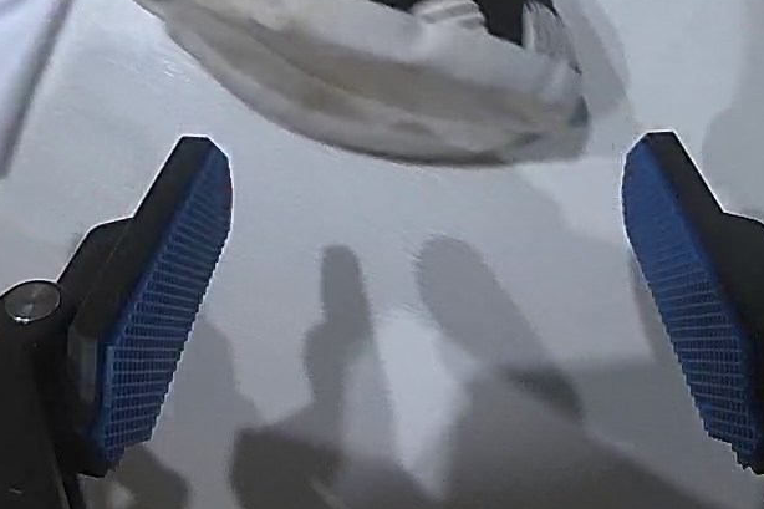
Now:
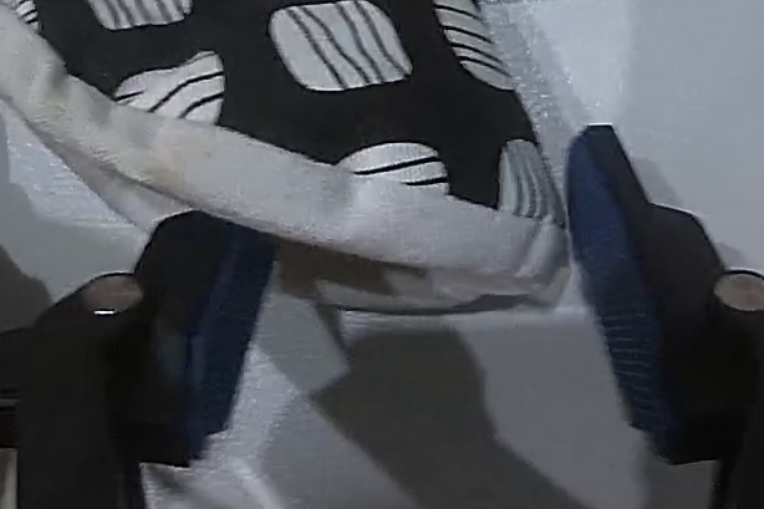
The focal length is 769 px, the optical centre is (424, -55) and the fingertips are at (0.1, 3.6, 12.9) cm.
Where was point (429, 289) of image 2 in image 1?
[477, 131]
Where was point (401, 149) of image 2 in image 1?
[453, 0]
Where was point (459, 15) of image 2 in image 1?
out of view
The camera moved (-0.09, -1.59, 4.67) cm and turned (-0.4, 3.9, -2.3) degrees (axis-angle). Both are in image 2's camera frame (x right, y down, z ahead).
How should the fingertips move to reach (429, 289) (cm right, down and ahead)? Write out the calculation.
Match in image 1: (477, 131)
Lens distortion: too large to triangulate
Estimated depth ~ 11.8 cm
Right of the camera ~ 0.1 cm
Down from the camera ~ 5.7 cm
From the fingertips = (right, down, depth) - fingertips = (0.1, 5.7, 11.8) - (0.1, 3.6, 12.9) = (0.0, 2.1, -1.1) cm
If I closed now, would that point be between the fingertips? maybe
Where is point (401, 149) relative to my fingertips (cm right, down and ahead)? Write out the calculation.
Match in image 1: (453, 0)
Lens distortion: small
Without the rotation = (453, 0) rotated by (0.4, -3.9, 2.3) degrees = (399, -5)
Shift in y = -5 - 149 = -154 px
Pixels from centre = -5 - (-55) = 50 px
Depth = (focal length * move down - pixels from centre * move ahead) / shift = (769 * (-1.59) - 50 * 4.67) / (-154) = (-1222.71 - 233.5) / (-154) = -1456.21 / (-154) = 9.5 cm
Right of the camera = (x - centre x) * depth / focal length = (401 - 424) * 9.5 / 769 = -0.3 cm
Down from the camera = (y - centre y) * depth / focal length = (149 - (-55)) * 9.5 / 769 = 2.5 cm
From the fingertips = (right, down, depth) - fingertips = (-0.3, 2.5, 9.5) - (0.1, 3.6, 12.9) = (-0.4, -1.1, -3.4) cm
If I closed now, would that point be between the fingertips? no
